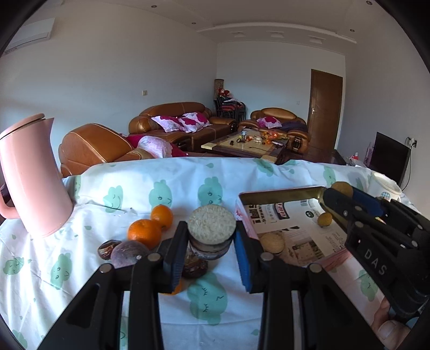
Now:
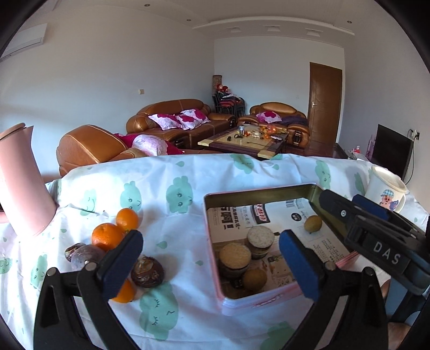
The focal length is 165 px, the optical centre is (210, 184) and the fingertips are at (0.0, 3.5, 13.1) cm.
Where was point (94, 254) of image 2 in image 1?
[141, 249]
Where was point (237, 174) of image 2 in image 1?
[260, 176]
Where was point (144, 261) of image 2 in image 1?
[192, 253]
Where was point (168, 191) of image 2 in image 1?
[200, 189]
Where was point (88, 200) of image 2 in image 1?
[113, 197]
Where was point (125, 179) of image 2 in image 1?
[155, 178]
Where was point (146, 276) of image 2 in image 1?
[195, 266]
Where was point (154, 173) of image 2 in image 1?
[184, 172]
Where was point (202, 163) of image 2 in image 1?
[230, 166]
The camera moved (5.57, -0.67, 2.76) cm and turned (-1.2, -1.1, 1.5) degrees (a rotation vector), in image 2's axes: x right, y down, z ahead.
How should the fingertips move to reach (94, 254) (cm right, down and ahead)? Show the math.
Same point in image 1: (141, 249)
Lens distortion: too large to triangulate
Estimated depth ≈ 13.2 cm
Right of the camera ≈ -12.3 cm
Down from the camera ≈ 7.5 cm
From the fingertips = (right, down, depth) − fingertips = (-12.3, 7.5, 13.2) − (0.0, 3.5, 13.1) = (-12.3, 4.0, 0.1) cm
Would the fingertips close on that exact spot? no
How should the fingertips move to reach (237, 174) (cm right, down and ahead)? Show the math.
Same point in image 1: (260, 176)
Lens distortion: too large to triangulate
Estimated depth ≈ 27.4 cm
Right of the camera = (x − centre x) × depth ÷ focal length = (237 − 210) × 27.4 ÷ 165 = 4.5 cm
Down from the camera = (y − centre y) × depth ÷ focal length = (174 − 184) × 27.4 ÷ 165 = -1.7 cm
From the fingertips = (right, down, depth) − fingertips = (4.5, -1.7, 27.4) − (0.0, 3.5, 13.1) = (4.5, -5.2, 14.3) cm
Would the fingertips close on that exact spot? no
